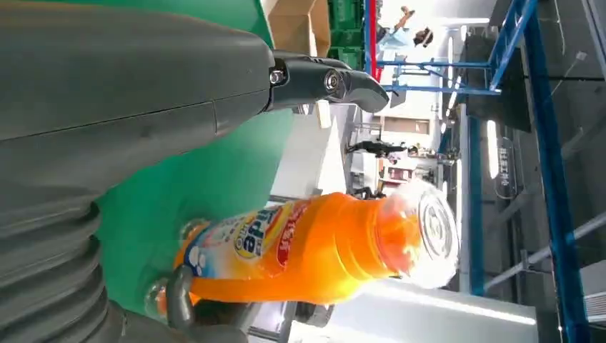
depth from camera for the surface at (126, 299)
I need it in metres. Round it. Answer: 0.44 metres.
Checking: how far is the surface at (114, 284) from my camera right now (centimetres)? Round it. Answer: 42 centimetres.
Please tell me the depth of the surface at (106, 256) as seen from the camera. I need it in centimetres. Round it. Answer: 40 centimetres.
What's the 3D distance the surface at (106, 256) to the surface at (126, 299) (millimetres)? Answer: 82 millimetres.
